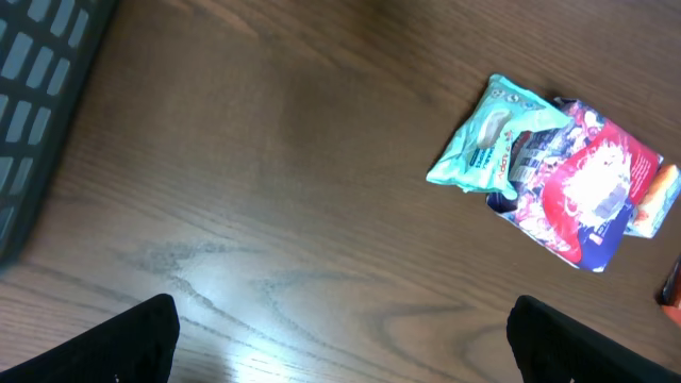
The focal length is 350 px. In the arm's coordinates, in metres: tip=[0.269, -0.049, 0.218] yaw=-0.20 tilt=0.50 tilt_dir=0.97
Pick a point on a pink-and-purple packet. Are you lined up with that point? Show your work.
Pink-and-purple packet: at (582, 165)
Spot straight below the gripper: (289, 228)
Error right in the picture ≈ 0.255 m
Error up in the picture ≈ 0.060 m
Picture right, in the arm's axes = (cos(yaw), sin(yaw)) = (cos(-0.20), sin(-0.20)) = (0.980, -0.199)
Picture up, in the arm's axes = (-sin(yaw), cos(yaw)) = (0.199, 0.980)
Move = error right * picture right + error up * picture up = 0.255 * (0.980, -0.199) + 0.060 * (0.199, 0.980) = (0.262, 0.008) m
Goal = tip + move = (0.269, -0.049) + (0.262, 0.008) = (0.531, -0.041) m
Length of the move = sqrt(0.262^2 + 0.008^2) = 0.262 m
Lined up (within 0.02 m)? 0.262 >= 0.02, so no
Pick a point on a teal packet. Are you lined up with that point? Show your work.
Teal packet: at (512, 112)
Spot straight below the gripper: (289, 228)
Error right in the picture ≈ 0.193 m
Error up in the picture ≈ 0.106 m
Picture right, in the arm's axes = (cos(yaw), sin(yaw)) = (cos(-0.20), sin(-0.20)) = (0.980, -0.199)
Picture up, in the arm's axes = (-sin(yaw), cos(yaw)) = (0.199, 0.980)
Move = error right * picture right + error up * picture up = 0.193 * (0.980, -0.199) + 0.106 * (0.199, 0.980) = (0.210, 0.065) m
Goal = tip + move = (0.269, -0.049) + (0.210, 0.065) = (0.479, 0.016) m
Length of the move = sqrt(0.210^2 + 0.065^2) = 0.220 m
Lined up (within 0.02 m)? 0.220 >= 0.02, so no
